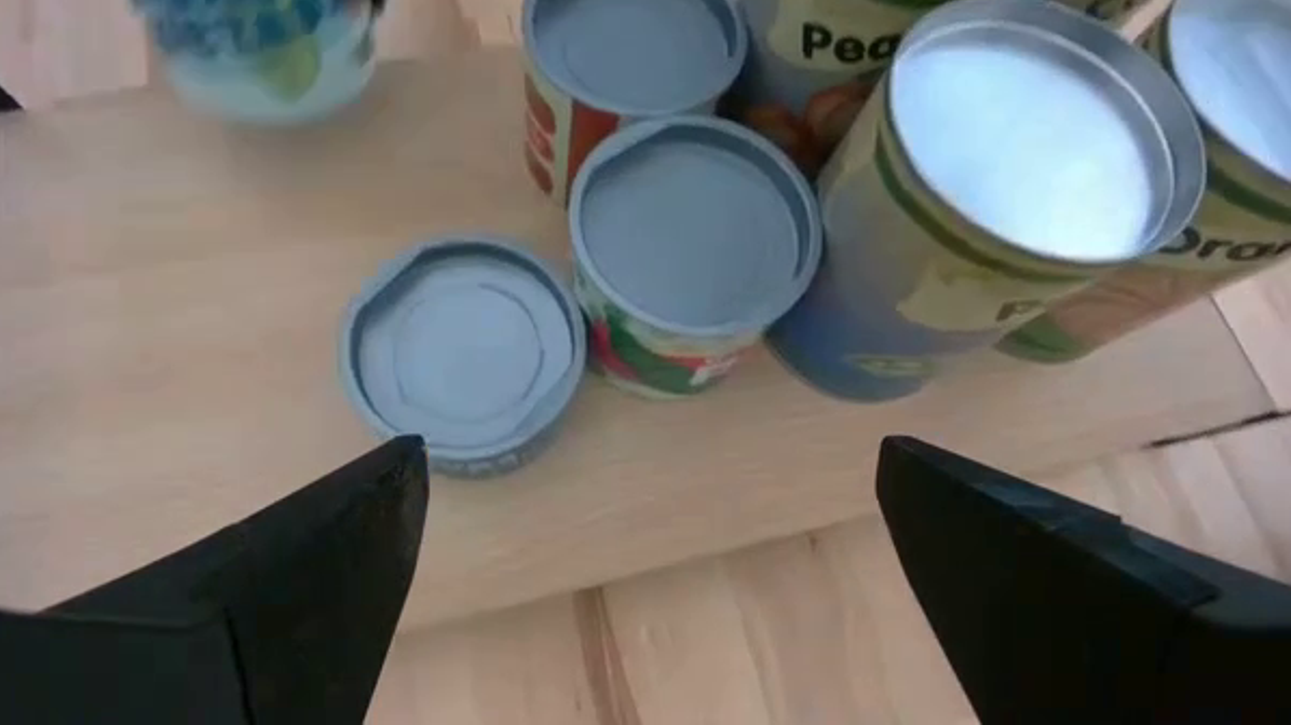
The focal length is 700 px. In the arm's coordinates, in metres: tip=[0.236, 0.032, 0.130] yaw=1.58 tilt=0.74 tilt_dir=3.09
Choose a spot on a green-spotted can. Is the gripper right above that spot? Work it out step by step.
Green-spotted can: at (696, 238)
Spot straight below the gripper: (614, 533)
Gap right in the picture ≈ 0.019 m
Gap up in the picture ≈ 0.071 m
Picture right, in the arm's axes = (cos(yaw), sin(yaw)) = (cos(1.58), sin(1.58)) = (-0.009, 1.000)
Picture up, in the arm's axes = (-sin(yaw), cos(yaw)) = (-1.000, -0.009)
Move = gap right * picture right + gap up * picture up = 0.019 * (-0.009, 1.000) + 0.071 * (-1.000, -0.009) = (-0.071, 0.018) m
Goal = tip + move = (0.236, 0.032) + (-0.071, 0.018) = (0.165, 0.050) m
Length of the move = sqrt((-0.071)^2 + 0.018^2) = 0.073 m
Lined up (within 0.02 m)? 0.073 >= 0.02, so no
